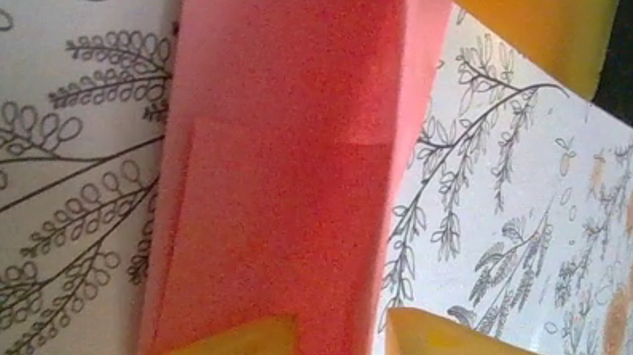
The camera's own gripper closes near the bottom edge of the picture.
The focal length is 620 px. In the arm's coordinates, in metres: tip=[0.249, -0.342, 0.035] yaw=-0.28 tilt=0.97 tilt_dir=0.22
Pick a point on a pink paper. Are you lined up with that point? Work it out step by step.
Pink paper: pixel (314, 21)
Spot straight below the gripper: (336, 338)
Error right in the picture ~ 0.005 m, ignoring height (the point only appears left of the landing spot because of the viewpoint)
Error up in the picture ~ 0.049 m
Picture right, in the arm's axes = (cos(yaw), sin(yaw)) = (cos(-0.28), sin(-0.28)) = (0.961, -0.276)
Picture up, in the arm's axes = (-sin(yaw), cos(yaw)) = (0.276, 0.961)
Move = error right * picture right + error up * picture up = 0.005 * (0.961, -0.276) + 0.049 * (0.276, 0.961) = (0.018, 0.046) m
Goal = tip + move = (0.249, -0.342) + (0.018, 0.046) = (0.267, -0.296) m
Length of the move = sqrt(0.018**2 + 0.046**2) = 0.049 m
Lined up (within 0.02 m)? 0.049 >= 0.02, so no
